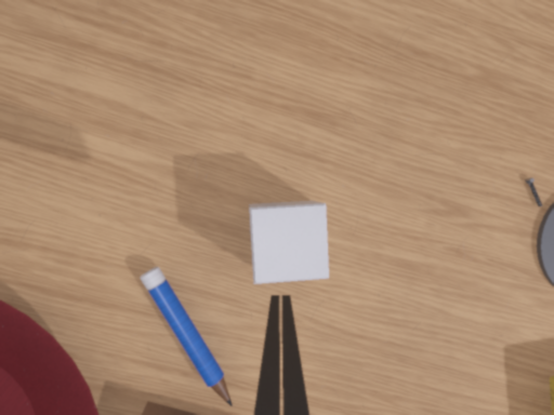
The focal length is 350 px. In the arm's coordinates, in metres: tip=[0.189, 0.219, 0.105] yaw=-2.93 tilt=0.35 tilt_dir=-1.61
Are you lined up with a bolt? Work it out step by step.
Bolt: at (533, 190)
Where the gripper would land: (271, 275)
Offset right in the image ≈ 0.185 m
Offset up in the image ≈ 0.044 m
Image right, in the arm's axes = (cos(yaw), sin(yaw)) = (cos(-2.93), sin(-2.93)) = (-0.978, -0.210)
Image up, in the arm's axes = (-sin(yaw), cos(yaw)) = (0.210, -0.978)
Move = offset right * image right + offset up * image up = 0.185 * (-0.978, -0.210) + 0.044 * (0.210, -0.978) = (-0.172, -0.082) m
Goal = tip + move = (0.189, 0.219) + (-0.172, -0.082) = (0.017, 0.137) m
Length of the move = sqrt((-0.172)^2 + (-0.082)^2) = 0.191 m
Lined up (within 0.02 m)? 0.191 >= 0.02, so no
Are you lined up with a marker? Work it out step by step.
Marker: at (185, 331)
Where the gripper would land: (271, 275)
Offset right in the image ≈ -0.052 m
Offset up in the image ≈ -0.042 m
Image right, in the arm's axes = (cos(yaw), sin(yaw)) = (cos(-2.93), sin(-2.93)) = (-0.978, -0.210)
Image up, in the arm's axes = (-sin(yaw), cos(yaw)) = (0.210, -0.978)
Move = offset right * image right + offset up * image up = -0.052 * (-0.978, -0.210) + (-0.042) * (0.210, -0.978) = (0.042, 0.052) m
Goal = tip + move = (0.189, 0.219) + (0.042, 0.052) = (0.231, 0.271) m
Length of the move = sqrt(0.042^2 + 0.052^2) = 0.067 m
Lined up (within 0.02 m)? 0.067 >= 0.02, so no
